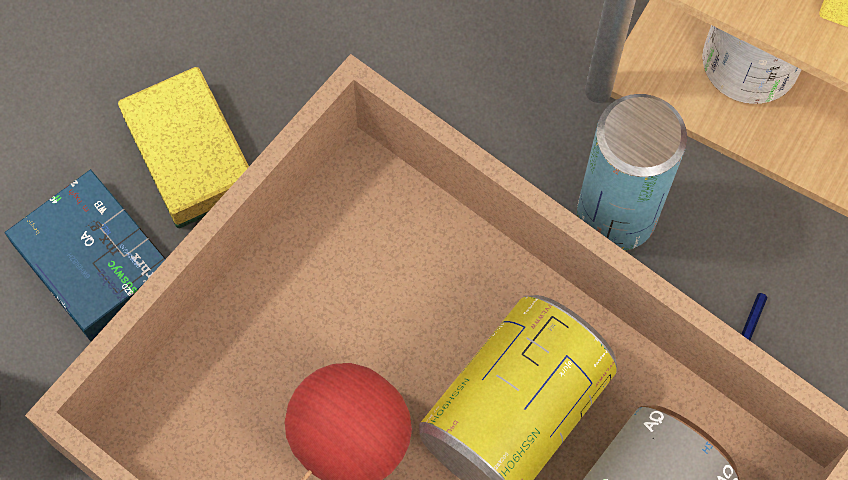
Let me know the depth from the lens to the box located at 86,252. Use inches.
40.9 inches
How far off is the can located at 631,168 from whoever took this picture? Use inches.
37.1 inches
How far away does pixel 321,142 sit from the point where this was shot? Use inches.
41.3 inches
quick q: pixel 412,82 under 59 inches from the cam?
Yep
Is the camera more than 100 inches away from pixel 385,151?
Nope
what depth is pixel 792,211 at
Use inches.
42.4 inches
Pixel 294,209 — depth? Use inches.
42.2 inches
